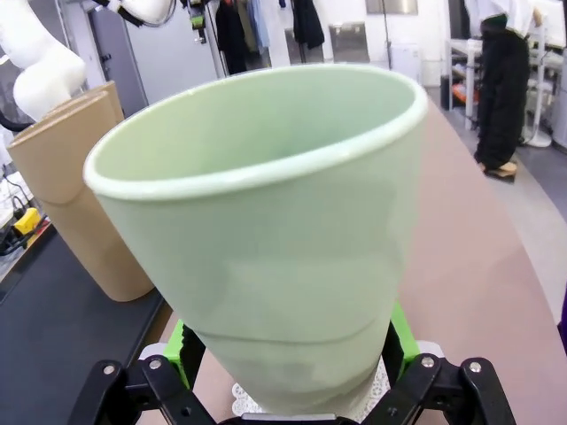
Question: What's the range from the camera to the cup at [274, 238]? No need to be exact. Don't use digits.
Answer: two inches

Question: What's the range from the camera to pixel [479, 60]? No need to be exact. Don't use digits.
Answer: seventy-seven inches

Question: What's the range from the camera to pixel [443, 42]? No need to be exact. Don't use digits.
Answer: one hundred seventeen inches

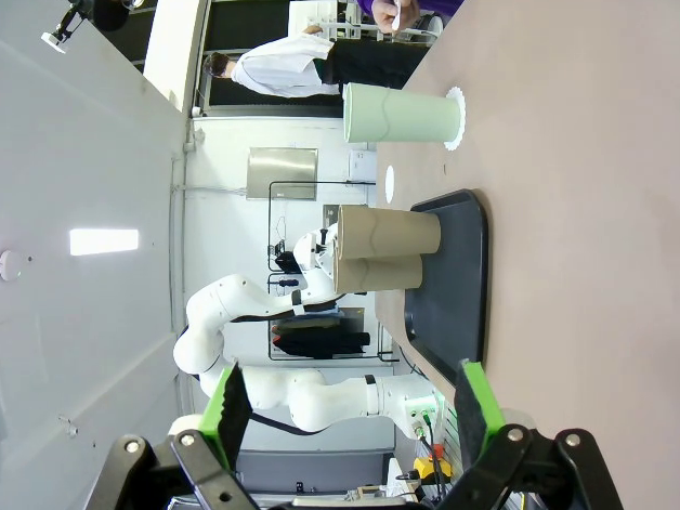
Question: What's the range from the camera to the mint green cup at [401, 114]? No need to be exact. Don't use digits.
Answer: twenty inches

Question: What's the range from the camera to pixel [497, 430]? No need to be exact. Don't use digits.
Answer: four inches

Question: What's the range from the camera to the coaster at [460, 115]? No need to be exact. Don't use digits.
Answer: twenty inches

